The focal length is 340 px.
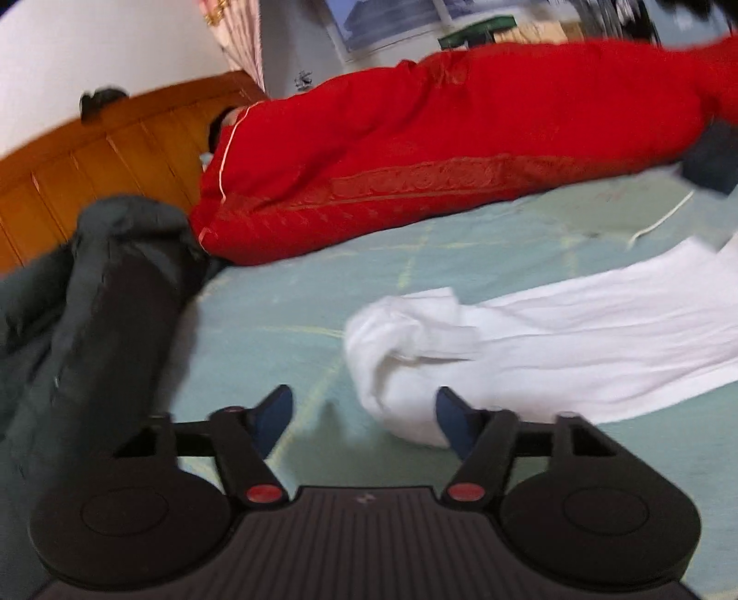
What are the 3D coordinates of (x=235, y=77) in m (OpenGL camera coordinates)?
(-0.513, 0.923, -1.056)

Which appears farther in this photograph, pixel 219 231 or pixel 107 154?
pixel 107 154

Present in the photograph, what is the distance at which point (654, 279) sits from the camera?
7.28 inches

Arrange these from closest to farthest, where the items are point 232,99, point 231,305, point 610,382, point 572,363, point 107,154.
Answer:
point 610,382, point 572,363, point 231,305, point 107,154, point 232,99

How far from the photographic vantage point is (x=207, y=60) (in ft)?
3.19

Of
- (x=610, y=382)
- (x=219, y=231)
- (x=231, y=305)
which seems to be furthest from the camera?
(x=219, y=231)

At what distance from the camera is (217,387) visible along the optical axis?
0.28 metres

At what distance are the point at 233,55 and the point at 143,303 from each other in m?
1.29

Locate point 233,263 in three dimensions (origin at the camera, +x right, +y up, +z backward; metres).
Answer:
(-0.248, 0.090, -0.608)

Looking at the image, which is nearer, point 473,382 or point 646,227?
point 473,382

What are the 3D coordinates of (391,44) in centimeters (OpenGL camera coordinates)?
(17.5, 178.3, -178.8)

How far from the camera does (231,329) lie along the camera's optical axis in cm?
37.1

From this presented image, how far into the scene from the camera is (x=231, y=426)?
0.282 ft

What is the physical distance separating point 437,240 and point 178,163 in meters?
0.84

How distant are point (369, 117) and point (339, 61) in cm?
203.1

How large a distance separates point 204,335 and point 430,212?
317mm

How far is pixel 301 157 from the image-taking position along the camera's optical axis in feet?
1.65

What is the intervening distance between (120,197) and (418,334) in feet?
1.98

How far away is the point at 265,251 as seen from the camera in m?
0.51

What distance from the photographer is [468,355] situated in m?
0.20

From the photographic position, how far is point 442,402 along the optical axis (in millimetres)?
123

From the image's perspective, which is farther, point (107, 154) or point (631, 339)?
point (107, 154)

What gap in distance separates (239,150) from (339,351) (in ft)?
1.46
